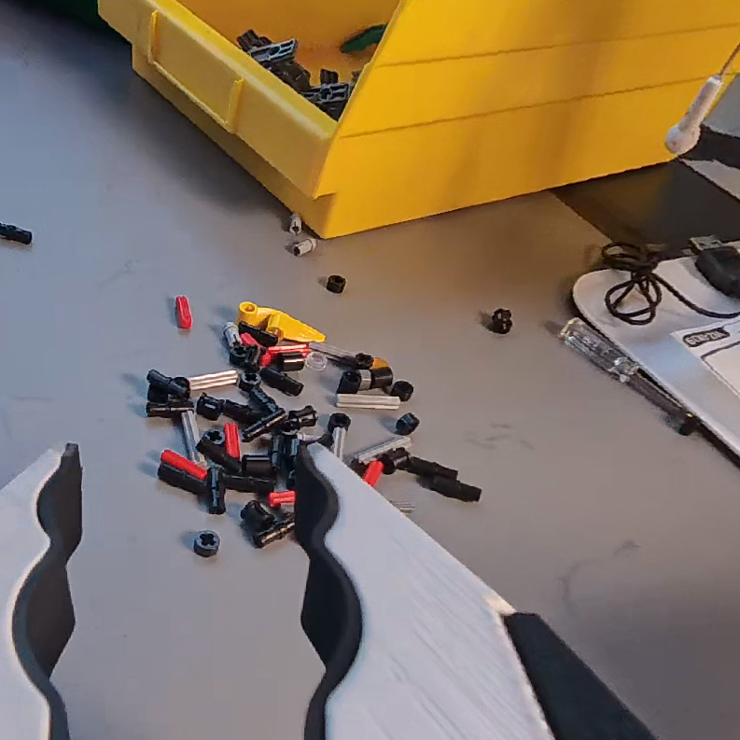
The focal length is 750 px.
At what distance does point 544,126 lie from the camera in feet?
1.347

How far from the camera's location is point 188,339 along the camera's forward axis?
0.285 meters

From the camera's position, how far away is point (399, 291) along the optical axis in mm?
349

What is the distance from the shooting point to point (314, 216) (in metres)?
0.359

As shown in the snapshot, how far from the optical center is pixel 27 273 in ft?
0.946

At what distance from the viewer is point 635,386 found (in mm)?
338

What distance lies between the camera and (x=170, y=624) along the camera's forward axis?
7.42 inches

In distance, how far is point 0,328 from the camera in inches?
10.23

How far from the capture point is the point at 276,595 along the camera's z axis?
8.14 inches
